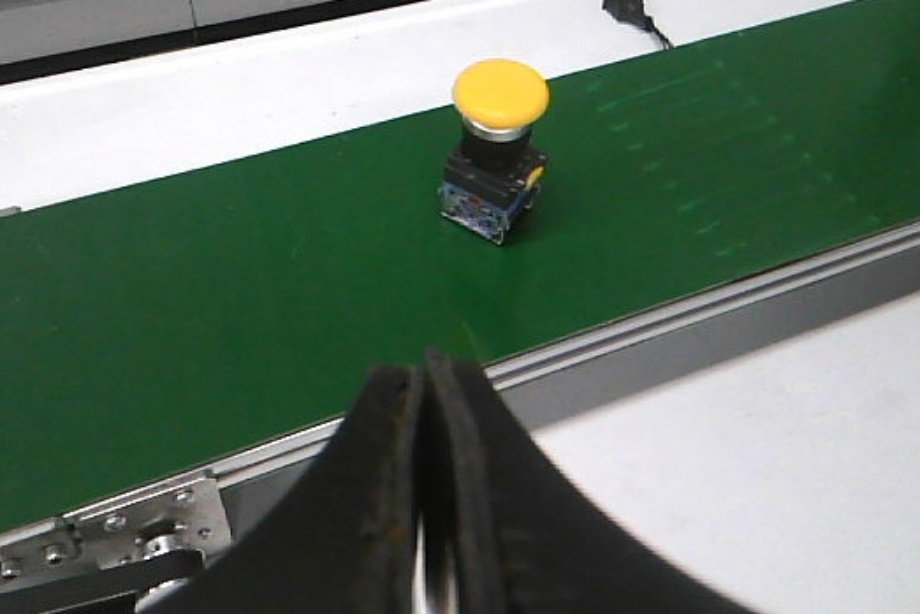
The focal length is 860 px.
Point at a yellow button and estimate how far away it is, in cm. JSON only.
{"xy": [500, 94], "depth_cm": 32.3}
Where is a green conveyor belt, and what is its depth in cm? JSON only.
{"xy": [55, 358], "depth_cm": 34.3}
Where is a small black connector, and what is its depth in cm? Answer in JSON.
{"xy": [621, 2], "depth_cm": 60.0}
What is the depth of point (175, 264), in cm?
37.5
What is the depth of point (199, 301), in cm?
36.2
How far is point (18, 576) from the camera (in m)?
0.301
